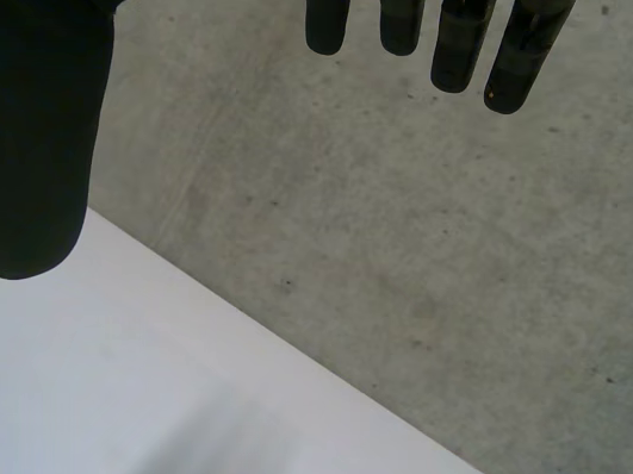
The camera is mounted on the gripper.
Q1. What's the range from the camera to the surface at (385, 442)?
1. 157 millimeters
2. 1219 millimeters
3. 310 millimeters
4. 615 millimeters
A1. 4.

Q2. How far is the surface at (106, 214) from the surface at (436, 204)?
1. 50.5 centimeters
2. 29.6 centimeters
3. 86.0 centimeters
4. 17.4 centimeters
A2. 1.

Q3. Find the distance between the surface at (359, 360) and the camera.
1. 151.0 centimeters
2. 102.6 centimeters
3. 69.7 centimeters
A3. 3.

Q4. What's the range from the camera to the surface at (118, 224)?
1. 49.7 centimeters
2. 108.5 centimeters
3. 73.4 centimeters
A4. 3.

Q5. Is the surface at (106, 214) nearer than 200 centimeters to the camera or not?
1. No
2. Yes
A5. 2.

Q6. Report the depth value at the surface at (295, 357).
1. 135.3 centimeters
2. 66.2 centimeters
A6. 2.

